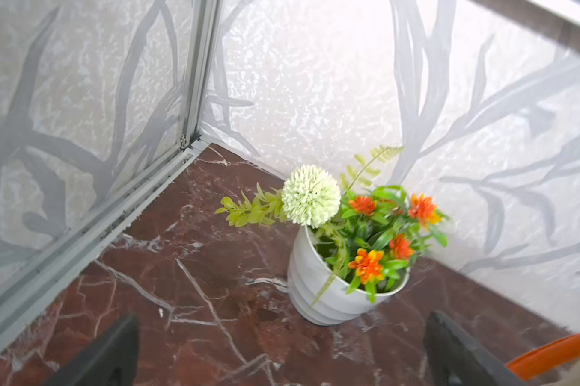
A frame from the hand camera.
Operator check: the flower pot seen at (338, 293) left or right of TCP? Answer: Confirmed: right.
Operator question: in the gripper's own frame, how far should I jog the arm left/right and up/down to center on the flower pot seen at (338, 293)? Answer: The gripper should go 5.9 centimetres to the right and 15.0 centimetres down.
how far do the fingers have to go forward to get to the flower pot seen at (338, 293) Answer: Still 14.2 centimetres.
